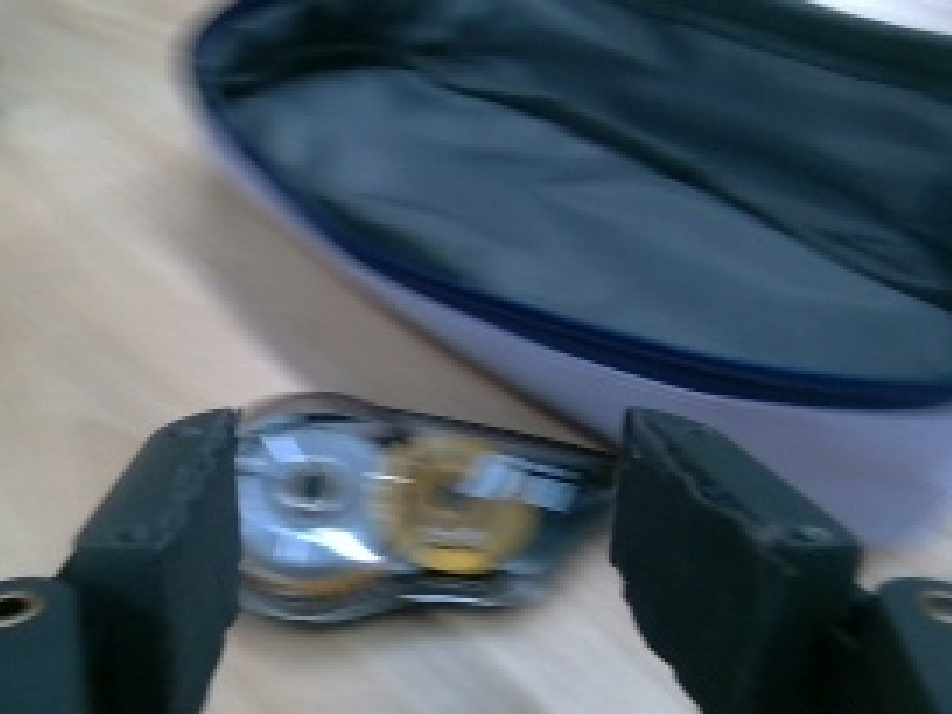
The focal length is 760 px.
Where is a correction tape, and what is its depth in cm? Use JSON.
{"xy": [414, 509], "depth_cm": 14.9}
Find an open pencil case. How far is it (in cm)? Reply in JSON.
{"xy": [677, 211], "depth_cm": 20.6}
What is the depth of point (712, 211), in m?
0.205
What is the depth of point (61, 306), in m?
0.211
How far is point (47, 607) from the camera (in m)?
0.065
